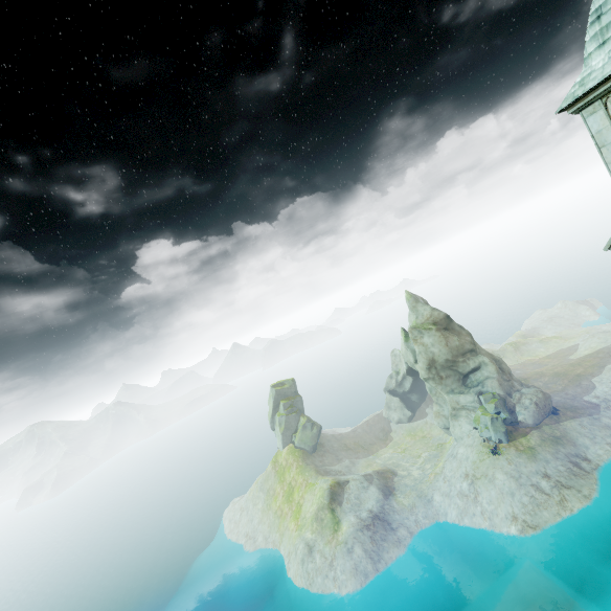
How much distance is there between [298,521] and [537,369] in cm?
6352

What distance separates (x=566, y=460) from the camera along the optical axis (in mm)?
49402

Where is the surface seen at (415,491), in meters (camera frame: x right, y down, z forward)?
(19.63, 32.60, 58.73)

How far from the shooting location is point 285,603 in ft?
184

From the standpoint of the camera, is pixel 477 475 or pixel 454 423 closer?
pixel 477 475

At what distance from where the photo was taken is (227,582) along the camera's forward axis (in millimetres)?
68107

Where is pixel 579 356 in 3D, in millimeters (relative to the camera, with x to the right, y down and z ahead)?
(63606, 11713, 75506)

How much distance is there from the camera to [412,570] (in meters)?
48.2

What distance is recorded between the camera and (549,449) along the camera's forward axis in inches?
2009

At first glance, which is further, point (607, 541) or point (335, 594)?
point (335, 594)

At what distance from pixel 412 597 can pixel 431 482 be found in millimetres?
17134

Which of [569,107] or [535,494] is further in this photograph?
[535,494]

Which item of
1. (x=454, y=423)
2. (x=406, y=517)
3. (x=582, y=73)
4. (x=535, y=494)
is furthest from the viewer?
(x=454, y=423)

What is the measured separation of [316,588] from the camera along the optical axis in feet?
171

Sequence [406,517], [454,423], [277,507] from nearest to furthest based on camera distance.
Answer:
[406,517], [454,423], [277,507]

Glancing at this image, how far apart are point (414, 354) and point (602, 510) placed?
36.0 meters

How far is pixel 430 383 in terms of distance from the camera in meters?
65.9

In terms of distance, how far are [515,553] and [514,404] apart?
74.5 feet

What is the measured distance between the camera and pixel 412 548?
168ft

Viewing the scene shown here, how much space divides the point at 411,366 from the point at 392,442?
19.3 m

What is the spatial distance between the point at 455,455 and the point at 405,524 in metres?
14.1

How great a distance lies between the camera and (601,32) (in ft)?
39.4

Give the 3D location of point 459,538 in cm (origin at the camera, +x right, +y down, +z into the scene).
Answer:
(2340, 3497, 5013)
